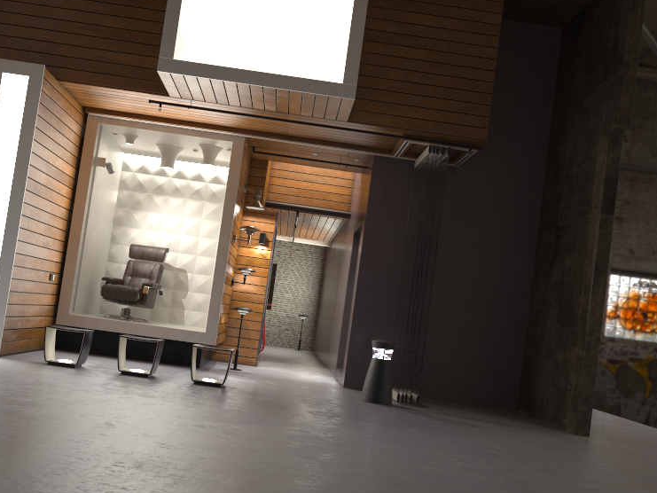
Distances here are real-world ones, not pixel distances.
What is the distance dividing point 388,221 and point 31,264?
174 inches

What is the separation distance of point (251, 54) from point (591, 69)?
4028 millimetres

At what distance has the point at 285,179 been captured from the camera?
13199 millimetres

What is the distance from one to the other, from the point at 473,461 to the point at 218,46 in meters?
6.21

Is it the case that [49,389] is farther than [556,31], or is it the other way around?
[556,31]

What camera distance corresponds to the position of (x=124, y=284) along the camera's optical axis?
432 inches

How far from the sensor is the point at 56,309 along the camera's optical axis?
9.80 m

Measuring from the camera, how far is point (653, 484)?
5555 millimetres

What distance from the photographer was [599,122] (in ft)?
28.7

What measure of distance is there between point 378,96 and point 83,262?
437cm

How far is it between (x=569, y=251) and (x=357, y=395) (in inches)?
116

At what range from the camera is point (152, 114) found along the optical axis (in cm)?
977

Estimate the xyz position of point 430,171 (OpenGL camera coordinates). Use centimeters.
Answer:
(118, 86, -913)

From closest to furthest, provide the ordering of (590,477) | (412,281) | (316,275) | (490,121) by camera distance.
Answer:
(590,477), (412,281), (490,121), (316,275)

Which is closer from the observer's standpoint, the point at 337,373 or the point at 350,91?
the point at 350,91

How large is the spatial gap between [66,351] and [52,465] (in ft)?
21.2

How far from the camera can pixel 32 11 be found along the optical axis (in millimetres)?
8757

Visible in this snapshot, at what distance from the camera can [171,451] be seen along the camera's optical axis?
14.2ft

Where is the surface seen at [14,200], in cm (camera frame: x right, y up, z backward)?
(-326, 47, -808)

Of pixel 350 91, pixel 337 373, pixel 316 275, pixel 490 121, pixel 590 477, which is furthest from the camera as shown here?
pixel 316 275

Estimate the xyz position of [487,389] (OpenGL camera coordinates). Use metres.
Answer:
(2.04, -1.85, -10.12)

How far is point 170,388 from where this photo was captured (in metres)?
7.30

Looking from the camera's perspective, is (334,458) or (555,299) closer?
(334,458)
